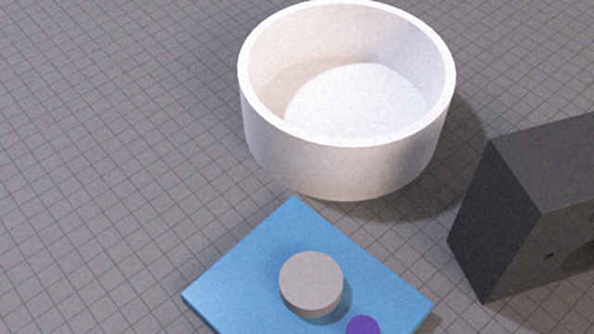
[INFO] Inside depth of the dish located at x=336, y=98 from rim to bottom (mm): 41
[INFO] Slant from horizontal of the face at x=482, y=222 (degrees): 90
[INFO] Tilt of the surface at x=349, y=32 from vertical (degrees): 0
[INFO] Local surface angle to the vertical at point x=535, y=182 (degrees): 90
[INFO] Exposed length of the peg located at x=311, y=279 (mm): 9
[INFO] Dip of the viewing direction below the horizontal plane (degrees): 52
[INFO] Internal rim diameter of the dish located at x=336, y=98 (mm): 105
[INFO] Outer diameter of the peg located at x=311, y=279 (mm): 29
